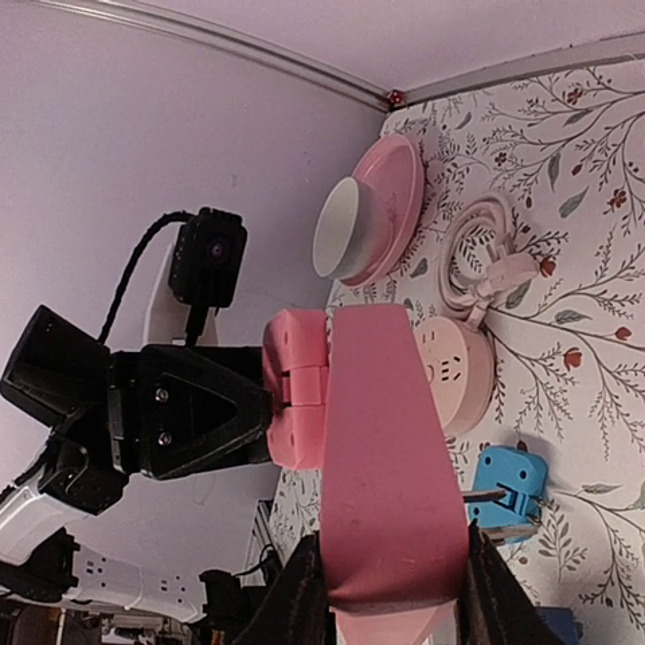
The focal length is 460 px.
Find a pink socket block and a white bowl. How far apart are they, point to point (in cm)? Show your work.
Pink socket block: pixel (294, 341), depth ≈ 17.5 cm
White bowl: pixel (354, 227), depth ≈ 46.9 cm
Gap in the image plane ≈ 10.4 cm
Depth gap = 46.9 - 17.5 = 29.4 cm
Straight-line distance = √(gap in the image plane² + depth gap²) = √(10.4² + 29.4²) = 31.2 cm
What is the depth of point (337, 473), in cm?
9.8
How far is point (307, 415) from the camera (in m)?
0.167
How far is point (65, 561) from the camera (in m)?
0.388
